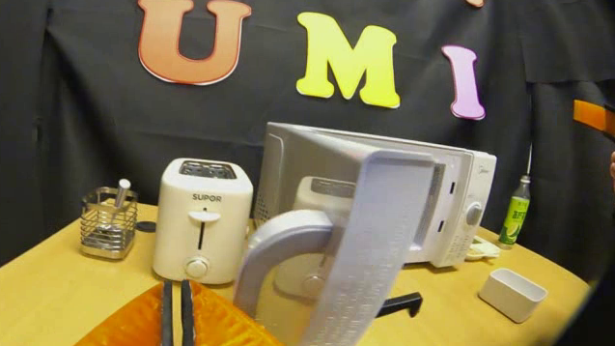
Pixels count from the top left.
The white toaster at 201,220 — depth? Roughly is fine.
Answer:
Around 33 centimeters.
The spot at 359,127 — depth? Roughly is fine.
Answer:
Around 90 centimeters.
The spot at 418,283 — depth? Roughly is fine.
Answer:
Around 47 centimeters.
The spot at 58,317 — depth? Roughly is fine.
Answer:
Around 20 centimeters.
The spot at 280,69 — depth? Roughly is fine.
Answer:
Around 79 centimeters.
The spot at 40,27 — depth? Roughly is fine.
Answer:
Around 46 centimeters.
